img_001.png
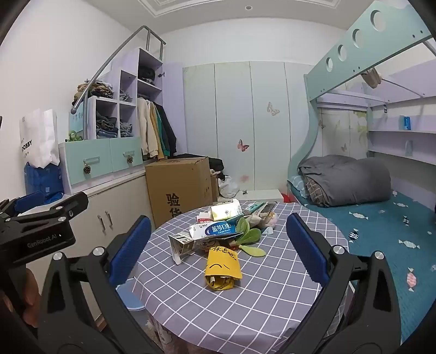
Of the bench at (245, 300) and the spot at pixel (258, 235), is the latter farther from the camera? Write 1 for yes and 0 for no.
1
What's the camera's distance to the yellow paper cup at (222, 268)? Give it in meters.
0.26 m
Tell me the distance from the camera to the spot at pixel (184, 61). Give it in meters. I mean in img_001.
1.71 m
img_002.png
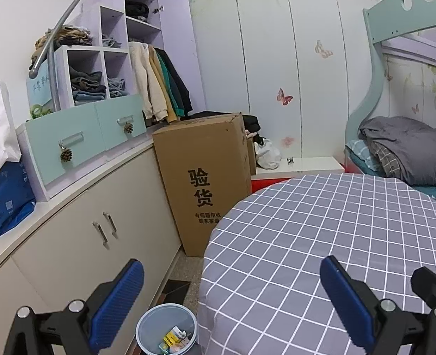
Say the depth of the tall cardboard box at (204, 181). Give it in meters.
1.13 m
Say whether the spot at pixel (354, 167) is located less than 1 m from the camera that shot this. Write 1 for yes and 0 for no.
0
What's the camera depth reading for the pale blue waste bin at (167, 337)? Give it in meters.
0.74 m
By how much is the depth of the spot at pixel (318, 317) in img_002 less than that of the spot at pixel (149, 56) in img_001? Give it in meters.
1.20 m
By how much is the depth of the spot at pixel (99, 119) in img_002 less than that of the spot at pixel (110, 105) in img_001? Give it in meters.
0.17 m
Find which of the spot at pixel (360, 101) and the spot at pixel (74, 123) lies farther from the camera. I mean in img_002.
the spot at pixel (360, 101)
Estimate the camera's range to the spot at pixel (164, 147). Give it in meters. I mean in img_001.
1.43 m
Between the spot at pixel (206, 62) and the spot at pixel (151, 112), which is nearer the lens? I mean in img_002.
the spot at pixel (151, 112)
